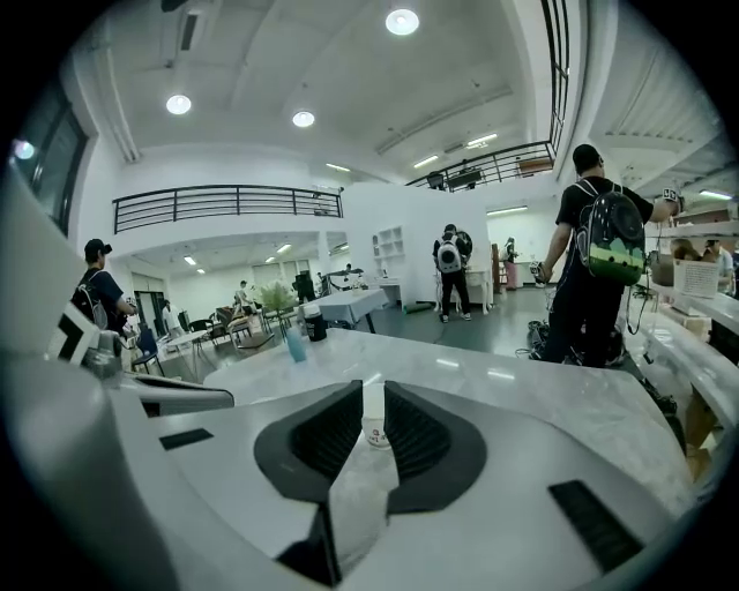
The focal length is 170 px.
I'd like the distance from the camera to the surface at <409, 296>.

Close to 3860 millimetres.

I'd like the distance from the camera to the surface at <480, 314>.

Close to 2751 millimetres.

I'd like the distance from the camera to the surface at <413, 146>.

Close to 5403 millimetres.

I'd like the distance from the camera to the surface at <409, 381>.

Close to 398 millimetres.

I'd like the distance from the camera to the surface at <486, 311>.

Close to 2695 millimetres.

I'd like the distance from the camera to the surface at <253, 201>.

Close to 3472 millimetres.

